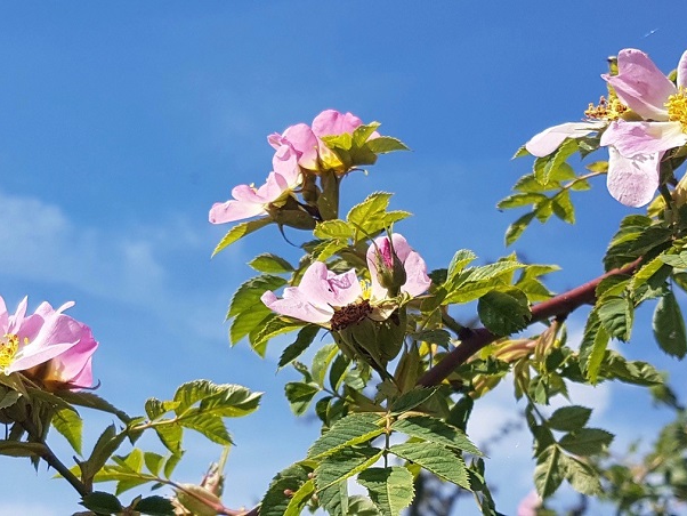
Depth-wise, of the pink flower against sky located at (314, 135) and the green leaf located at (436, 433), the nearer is the green leaf.
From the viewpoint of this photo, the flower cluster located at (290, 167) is 41.4 cm away.
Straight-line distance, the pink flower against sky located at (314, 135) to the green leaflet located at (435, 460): 13.0 cm.
